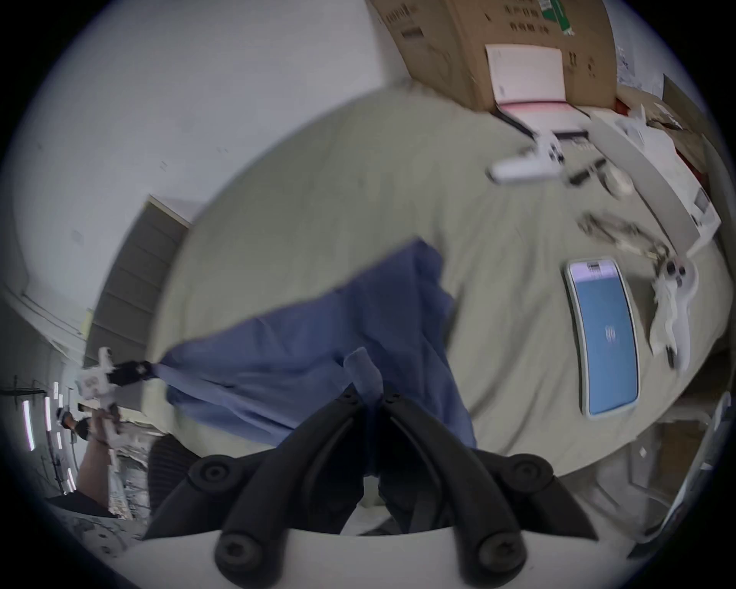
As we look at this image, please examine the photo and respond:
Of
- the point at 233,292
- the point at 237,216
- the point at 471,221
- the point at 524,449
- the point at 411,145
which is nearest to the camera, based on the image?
the point at 524,449

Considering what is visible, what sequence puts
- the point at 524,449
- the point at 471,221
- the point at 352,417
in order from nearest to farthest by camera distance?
the point at 352,417
the point at 524,449
the point at 471,221

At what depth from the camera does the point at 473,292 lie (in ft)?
0.68

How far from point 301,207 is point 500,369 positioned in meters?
0.43

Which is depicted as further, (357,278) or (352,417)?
(357,278)

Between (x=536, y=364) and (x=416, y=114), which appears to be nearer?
(x=536, y=364)

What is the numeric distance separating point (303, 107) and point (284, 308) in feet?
3.11

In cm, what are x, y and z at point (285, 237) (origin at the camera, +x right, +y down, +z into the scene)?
(-15.6, -11.0, 38.6)

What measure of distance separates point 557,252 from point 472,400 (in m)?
0.18

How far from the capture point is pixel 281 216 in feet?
1.41

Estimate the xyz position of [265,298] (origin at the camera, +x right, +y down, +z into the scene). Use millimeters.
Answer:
(-171, 7, 339)

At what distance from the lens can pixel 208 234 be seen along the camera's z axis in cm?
70.0

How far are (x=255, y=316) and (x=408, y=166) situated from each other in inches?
14.27

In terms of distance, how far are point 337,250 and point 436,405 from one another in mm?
237

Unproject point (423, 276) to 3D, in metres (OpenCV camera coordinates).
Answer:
(0.061, -0.020, 0.232)

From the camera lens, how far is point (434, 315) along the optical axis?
21.0 cm

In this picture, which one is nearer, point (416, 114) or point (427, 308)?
point (427, 308)

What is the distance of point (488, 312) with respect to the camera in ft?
0.63

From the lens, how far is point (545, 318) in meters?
0.16

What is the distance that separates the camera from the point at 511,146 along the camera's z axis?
0.25m

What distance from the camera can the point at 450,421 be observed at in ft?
0.53

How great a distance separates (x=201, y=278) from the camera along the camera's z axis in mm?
537

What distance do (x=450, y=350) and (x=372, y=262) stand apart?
0.471 ft
